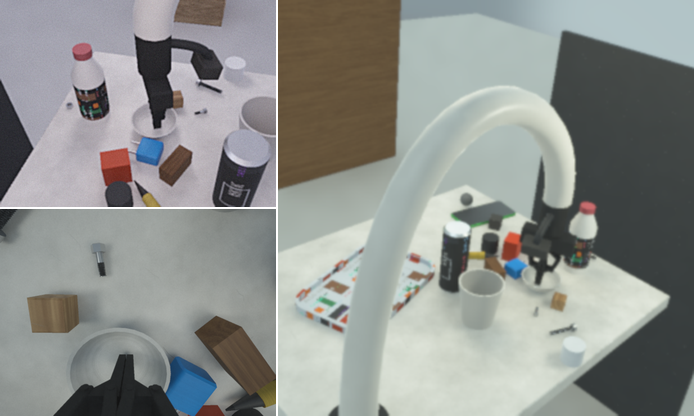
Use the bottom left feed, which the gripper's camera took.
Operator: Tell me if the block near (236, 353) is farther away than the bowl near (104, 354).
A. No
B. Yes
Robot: A
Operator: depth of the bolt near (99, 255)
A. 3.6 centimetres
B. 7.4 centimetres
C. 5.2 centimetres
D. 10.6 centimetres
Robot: D
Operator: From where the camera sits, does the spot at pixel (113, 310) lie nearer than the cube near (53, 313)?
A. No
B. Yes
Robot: A
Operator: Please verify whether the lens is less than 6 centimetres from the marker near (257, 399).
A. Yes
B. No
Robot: B
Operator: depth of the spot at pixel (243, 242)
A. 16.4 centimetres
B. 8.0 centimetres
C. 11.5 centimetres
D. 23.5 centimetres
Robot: C
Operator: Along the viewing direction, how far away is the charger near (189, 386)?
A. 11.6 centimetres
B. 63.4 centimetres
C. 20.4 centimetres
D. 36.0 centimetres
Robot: A
